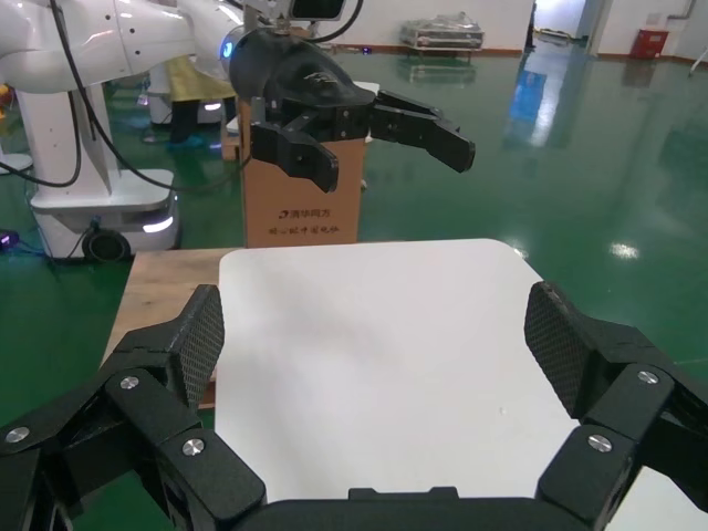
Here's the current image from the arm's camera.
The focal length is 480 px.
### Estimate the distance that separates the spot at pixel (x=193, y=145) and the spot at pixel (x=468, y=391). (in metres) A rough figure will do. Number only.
3.3

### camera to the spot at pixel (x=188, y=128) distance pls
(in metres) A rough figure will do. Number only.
3.7

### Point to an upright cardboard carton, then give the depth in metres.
(x=302, y=199), 1.7 m

